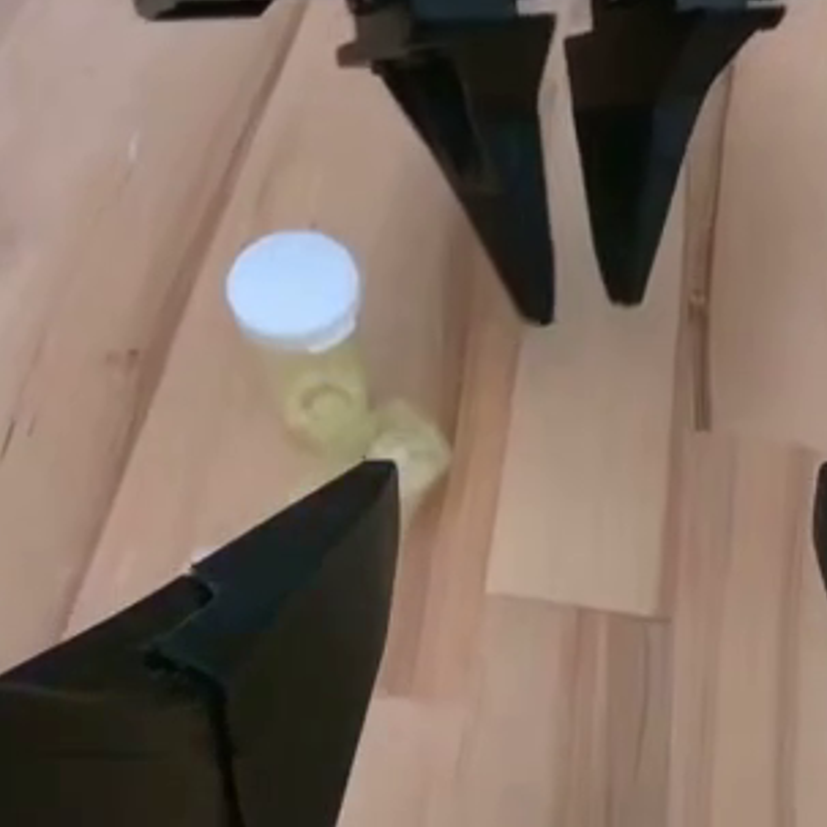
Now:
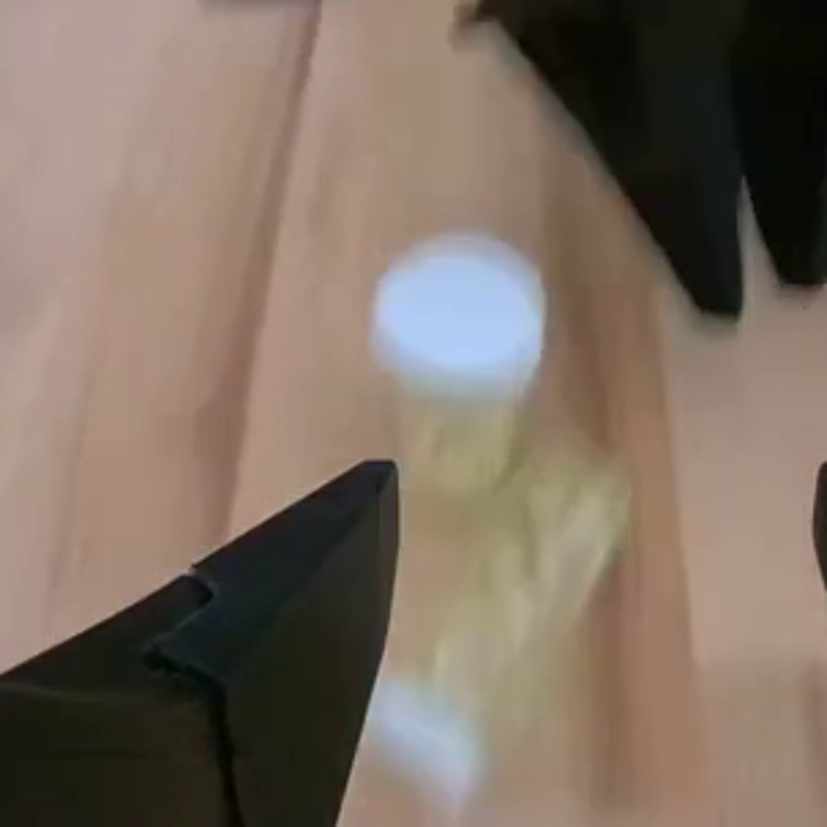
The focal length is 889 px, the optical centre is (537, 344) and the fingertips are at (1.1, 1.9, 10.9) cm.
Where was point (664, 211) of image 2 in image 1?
[490, 226]
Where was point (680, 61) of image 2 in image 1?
[509, 105]
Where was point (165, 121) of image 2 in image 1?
[148, 110]
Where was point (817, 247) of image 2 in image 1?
[633, 269]
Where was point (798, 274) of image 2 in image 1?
[618, 291]
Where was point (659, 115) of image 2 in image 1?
[484, 148]
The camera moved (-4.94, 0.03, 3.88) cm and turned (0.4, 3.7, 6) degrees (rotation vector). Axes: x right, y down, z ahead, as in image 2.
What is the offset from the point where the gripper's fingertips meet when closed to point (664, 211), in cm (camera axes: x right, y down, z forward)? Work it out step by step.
Same point in image 1: (490, 226)
Lens distortion: small
Without the rotation = (490, 226) rotated by (-0.4, -3.7, -6) degrees = (420, 240)
Disparity in x = 420 - 664 = -244 px
Pixels from centre = 420 - 537 = -117 px
Depth = (focal length * move right - pixels from centre * move ahead) / disparity = (889 * (-4.94) - (-117) * 3.88) / (-244) = (-4391.66 - (-453.96)) / (-244) = -3937.7 / (-244) = 16.1 cm
Right of the camera = (x - centre x) * depth / focal length = (664 - 537) * 16.1 / 889 = 2.3 cm
Down from the camera = (y - centre y) * depth / focal length = (211 - 344) * 16.1 / 889 = -2.4 cm
From the fingertips = (right, down, depth) - fingertips = (2.3, -2.4, 16.1) - (1.1, 1.9, 10.9) = (1.2, -4.3, 5.2) cm
If I closed now, would that point be between the fingertips? no
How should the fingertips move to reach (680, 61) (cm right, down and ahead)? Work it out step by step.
Same point in image 1: (509, 105)
Lens distortion: small
Without the rotation = (509, 105) rotated by (-0.4, -3.7, -6) degrees = (427, 118)
Disparity in x = 427 - 680 = -253 px
Pixels from centre = 427 - 537 = -110 px
Depth = (focal length * move right - pixels from centre * move ahead) / disparity = (889 * (-4.94) - (-110) * 3.88) / (-253) = (-4391.66 - (-426.8)) / (-253) = -3964.86 / (-253) = 15.7 cm
Right of the camera = (x - centre x) * depth / focal length = (680 - 537) * 15.7 / 889 = 2.5 cm
Down from the camera = (y - centre y) * depth / focal length = (61 - 344) * 15.7 / 889 = -5.0 cm
From the fingertips = (right, down, depth) - fingertips = (2.5, -5.0, 15.7) - (1.1, 1.9, 10.9) = (1.4, -6.9, 4.8) cm
If I closed now, would that point be between the fingertips? no
